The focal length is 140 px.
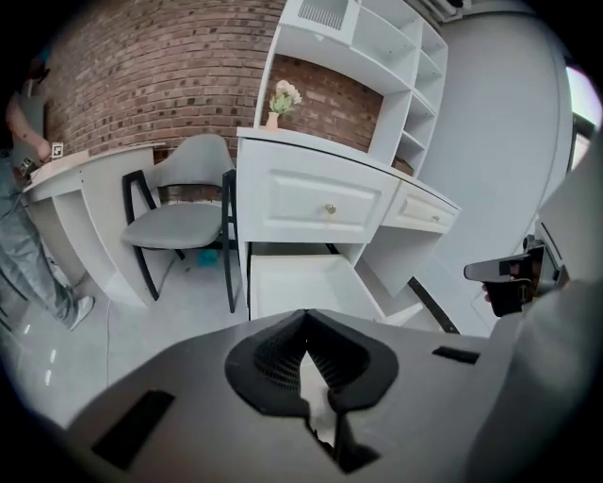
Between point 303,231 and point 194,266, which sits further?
point 194,266

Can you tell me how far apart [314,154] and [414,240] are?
0.910 metres

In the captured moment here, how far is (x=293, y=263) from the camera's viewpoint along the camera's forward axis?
0.481 m

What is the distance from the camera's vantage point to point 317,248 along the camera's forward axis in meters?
0.617

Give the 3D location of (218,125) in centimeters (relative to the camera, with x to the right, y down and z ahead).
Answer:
(-46.8, -62.9, 58.9)

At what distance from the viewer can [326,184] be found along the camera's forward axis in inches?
11.32

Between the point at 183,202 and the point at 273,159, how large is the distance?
90.9cm

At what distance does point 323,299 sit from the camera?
45.7cm

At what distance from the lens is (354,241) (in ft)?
1.349

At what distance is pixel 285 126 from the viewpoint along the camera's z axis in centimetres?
68.9

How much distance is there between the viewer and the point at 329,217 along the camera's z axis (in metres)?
0.338

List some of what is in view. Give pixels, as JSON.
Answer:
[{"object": "red brick wall", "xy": [141, 75]}]

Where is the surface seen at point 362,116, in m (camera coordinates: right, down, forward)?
(0.391, -0.820, 0.727)

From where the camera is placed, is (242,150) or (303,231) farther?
(303,231)

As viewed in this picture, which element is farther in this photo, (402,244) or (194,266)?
(402,244)

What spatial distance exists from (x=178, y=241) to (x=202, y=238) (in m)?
0.080

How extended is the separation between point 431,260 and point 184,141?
1794mm

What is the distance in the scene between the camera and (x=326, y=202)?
0.312 meters
